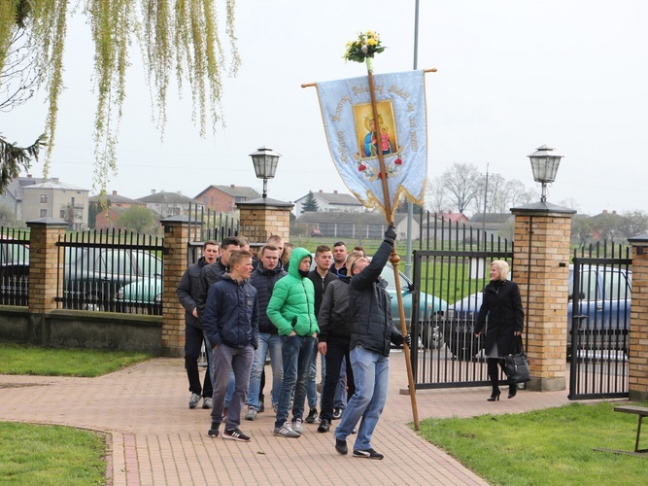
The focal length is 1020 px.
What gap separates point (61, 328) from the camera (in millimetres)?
17238

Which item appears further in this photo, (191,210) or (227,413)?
(191,210)

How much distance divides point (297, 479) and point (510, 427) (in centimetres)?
338

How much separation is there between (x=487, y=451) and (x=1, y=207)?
17.8 metres

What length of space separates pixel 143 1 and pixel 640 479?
541cm

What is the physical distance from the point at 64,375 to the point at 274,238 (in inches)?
186

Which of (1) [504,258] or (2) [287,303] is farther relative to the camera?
(1) [504,258]

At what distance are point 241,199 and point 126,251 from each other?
6.83 feet

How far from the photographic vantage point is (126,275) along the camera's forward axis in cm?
1722

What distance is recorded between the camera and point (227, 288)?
30.5ft

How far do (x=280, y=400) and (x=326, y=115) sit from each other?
9.94ft

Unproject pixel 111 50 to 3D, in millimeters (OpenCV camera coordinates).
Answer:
(-1490, -1351, 7124)

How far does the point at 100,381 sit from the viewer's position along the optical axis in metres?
13.7

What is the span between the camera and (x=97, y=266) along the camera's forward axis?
17.4 m

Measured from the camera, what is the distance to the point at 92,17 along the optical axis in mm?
7249

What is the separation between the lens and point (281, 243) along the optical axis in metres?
11.2

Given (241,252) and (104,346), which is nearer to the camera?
(241,252)

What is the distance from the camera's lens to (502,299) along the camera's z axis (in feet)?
41.7

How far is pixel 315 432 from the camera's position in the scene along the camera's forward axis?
33.4 feet

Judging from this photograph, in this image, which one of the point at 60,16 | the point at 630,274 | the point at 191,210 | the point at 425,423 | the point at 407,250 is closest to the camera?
the point at 60,16

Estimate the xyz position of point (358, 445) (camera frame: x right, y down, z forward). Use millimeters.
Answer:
(298, 1772, 8889)

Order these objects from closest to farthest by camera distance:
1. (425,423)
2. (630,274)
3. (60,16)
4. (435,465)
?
(60,16) < (435,465) < (425,423) < (630,274)

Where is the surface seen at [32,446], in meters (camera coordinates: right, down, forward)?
(-2.48, 1.73, 8.65)
